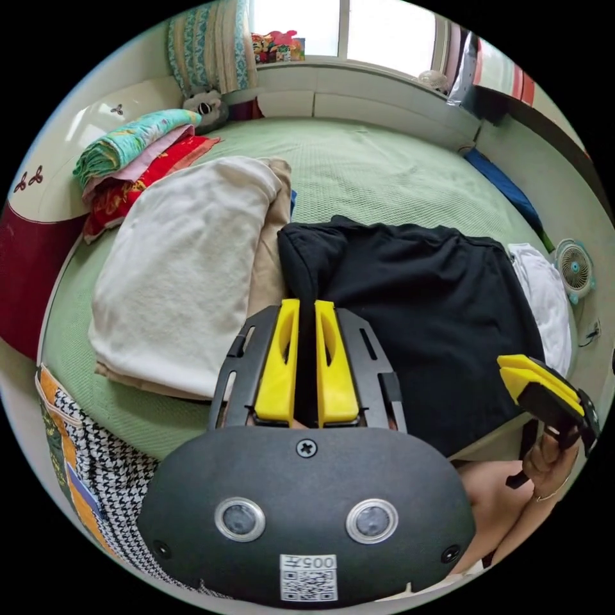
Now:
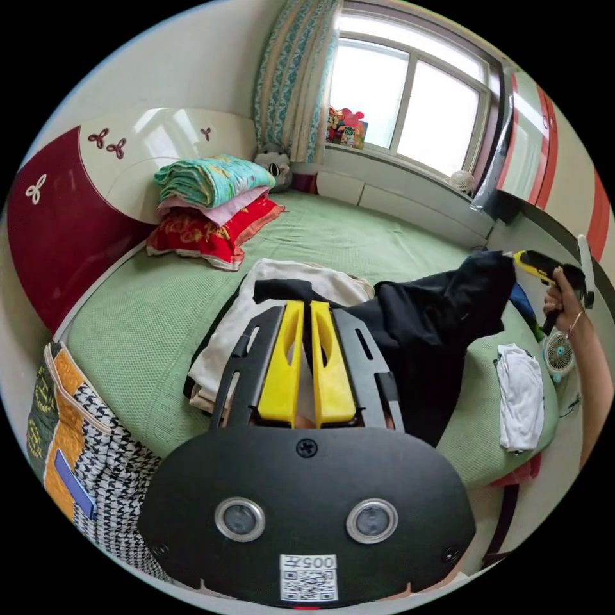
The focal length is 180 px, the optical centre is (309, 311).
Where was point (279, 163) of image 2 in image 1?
[209, 100]
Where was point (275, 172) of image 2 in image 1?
[206, 110]
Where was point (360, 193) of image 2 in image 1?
[312, 104]
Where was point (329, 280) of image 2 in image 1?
[214, 172]
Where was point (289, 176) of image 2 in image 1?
[223, 109]
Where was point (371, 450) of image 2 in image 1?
on the gripper
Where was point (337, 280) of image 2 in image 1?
[224, 166]
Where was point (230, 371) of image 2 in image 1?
on the gripper
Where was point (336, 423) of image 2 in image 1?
on the gripper
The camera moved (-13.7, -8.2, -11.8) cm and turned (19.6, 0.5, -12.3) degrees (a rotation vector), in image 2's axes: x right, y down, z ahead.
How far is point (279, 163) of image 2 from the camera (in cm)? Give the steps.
In image 1: (209, 100)
Lens distortion: too large to triangulate
Depth by eye ~ 100.8 cm
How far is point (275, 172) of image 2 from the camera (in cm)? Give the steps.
In image 1: (206, 110)
Lens distortion: too large to triangulate
Depth by eye ~ 102.3 cm
